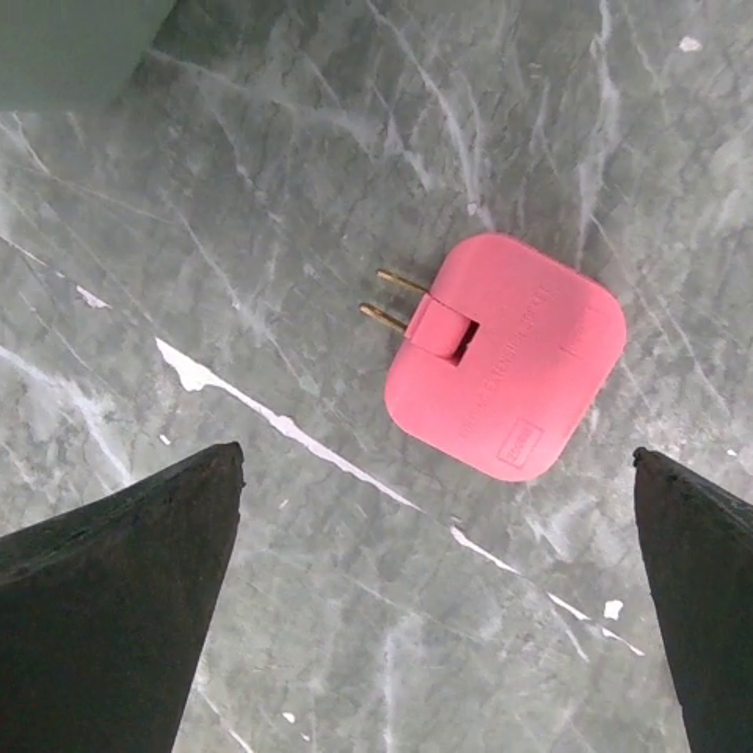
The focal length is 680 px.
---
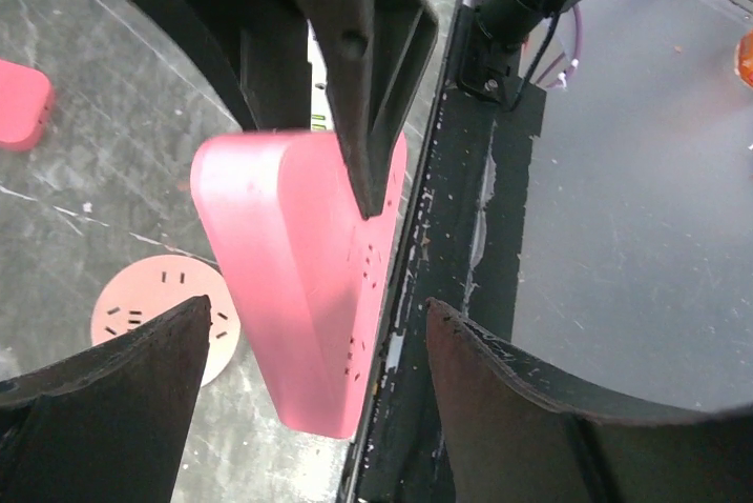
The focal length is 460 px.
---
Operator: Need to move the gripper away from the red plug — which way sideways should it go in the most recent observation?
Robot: Right
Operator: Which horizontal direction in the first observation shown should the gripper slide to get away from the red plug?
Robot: Left
